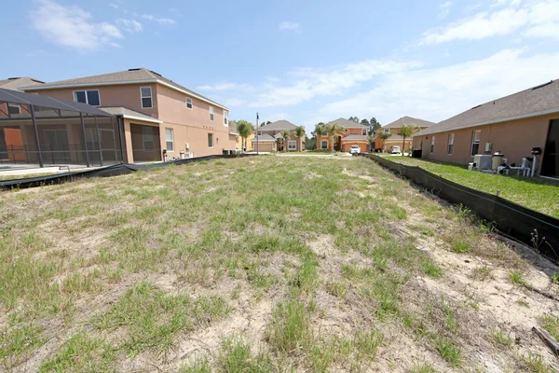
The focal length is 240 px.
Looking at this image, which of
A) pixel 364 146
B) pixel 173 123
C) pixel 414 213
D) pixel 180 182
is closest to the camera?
pixel 414 213

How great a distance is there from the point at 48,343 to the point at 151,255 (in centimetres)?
145

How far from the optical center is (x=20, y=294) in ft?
8.28

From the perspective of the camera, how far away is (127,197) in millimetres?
6836

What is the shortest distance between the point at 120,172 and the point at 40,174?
3415 millimetres

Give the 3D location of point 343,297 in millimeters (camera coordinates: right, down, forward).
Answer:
(690, 1194, 2592)

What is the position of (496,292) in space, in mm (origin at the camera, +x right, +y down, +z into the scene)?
(2477, 1209, 2740)

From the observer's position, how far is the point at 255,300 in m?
2.52

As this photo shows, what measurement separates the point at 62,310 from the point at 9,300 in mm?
645

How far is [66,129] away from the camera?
58.1ft

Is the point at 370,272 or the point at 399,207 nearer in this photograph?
the point at 370,272

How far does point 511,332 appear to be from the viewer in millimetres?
2152

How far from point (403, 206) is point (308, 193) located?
8.44ft

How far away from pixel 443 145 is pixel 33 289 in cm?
2373

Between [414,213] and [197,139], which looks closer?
[414,213]

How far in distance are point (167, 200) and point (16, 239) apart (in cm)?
287

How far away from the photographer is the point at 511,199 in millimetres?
6371

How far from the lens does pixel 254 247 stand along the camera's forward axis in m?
3.65

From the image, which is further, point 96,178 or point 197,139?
point 197,139

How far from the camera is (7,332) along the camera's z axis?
6.59 ft

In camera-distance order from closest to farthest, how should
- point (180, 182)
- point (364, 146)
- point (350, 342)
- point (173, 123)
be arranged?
point (350, 342)
point (180, 182)
point (173, 123)
point (364, 146)

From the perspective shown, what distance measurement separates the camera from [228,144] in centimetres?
2964

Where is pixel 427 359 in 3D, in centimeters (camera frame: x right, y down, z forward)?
(116, 135, 188)
